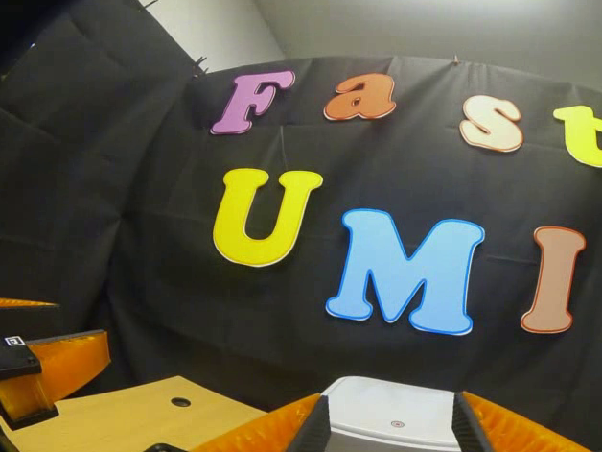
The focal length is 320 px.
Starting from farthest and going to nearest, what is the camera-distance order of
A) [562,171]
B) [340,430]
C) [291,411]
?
[562,171] > [340,430] > [291,411]

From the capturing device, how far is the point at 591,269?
1.628ft

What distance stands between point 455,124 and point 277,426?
2.855ft

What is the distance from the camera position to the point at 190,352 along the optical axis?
2.698ft

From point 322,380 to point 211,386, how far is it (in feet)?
1.213

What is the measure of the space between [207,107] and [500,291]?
3.799 ft

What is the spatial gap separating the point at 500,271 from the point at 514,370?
0.950ft

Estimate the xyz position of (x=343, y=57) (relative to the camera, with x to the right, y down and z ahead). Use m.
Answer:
(0.096, -0.701, 0.962)

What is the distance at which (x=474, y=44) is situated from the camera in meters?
1.192

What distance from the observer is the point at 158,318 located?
34.52 inches

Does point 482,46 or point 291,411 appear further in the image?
point 482,46

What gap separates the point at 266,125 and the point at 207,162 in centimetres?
22.5

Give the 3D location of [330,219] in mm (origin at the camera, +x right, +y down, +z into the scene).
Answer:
(72, -19, 765)

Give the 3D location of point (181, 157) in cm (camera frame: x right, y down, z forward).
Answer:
(-43.1, -27.3, 100.0)

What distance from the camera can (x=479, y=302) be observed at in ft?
1.916

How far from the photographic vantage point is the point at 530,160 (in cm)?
62.8

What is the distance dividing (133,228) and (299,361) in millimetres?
747

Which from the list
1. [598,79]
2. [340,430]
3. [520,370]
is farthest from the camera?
[598,79]

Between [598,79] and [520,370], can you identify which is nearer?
[520,370]

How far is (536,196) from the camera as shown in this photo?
598 millimetres

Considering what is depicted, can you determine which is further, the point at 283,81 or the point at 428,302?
the point at 283,81

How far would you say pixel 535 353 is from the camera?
0.509 m

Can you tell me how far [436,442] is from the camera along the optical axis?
0.182 meters
